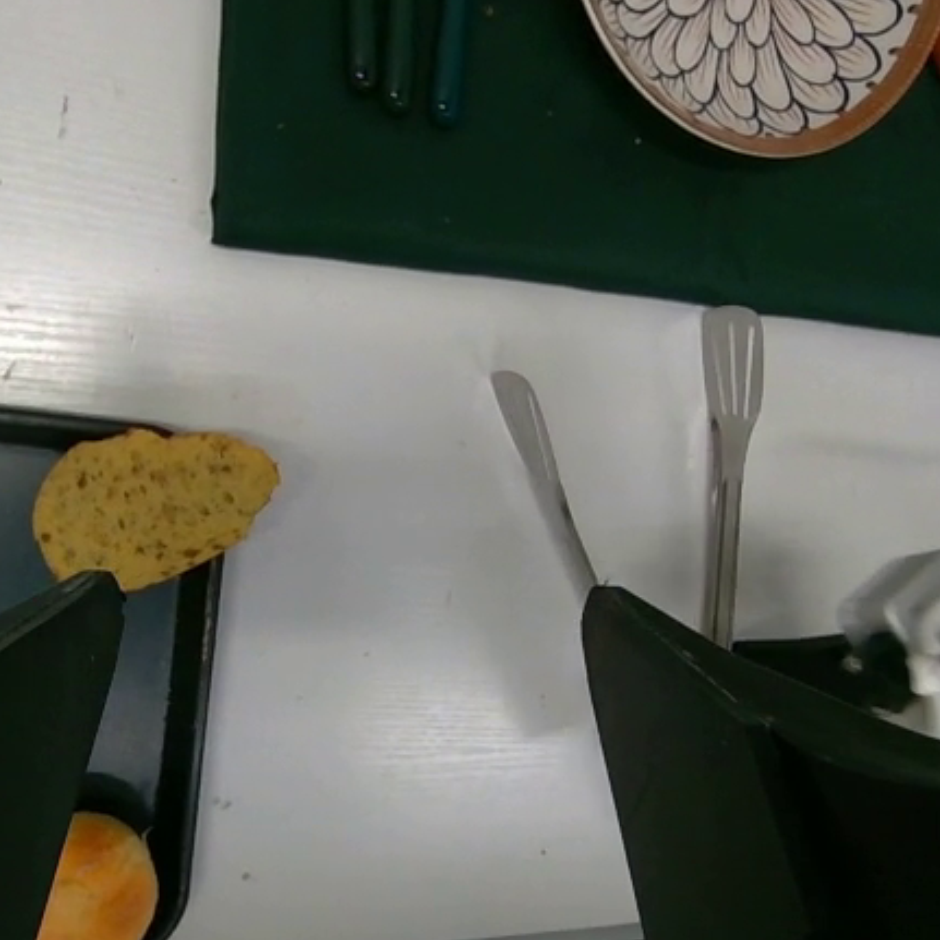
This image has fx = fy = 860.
State the distance between the gripper fingertips and the patterned plate at pixel x=770, y=62. Round it. Don't use digits.
thirty-nine centimetres
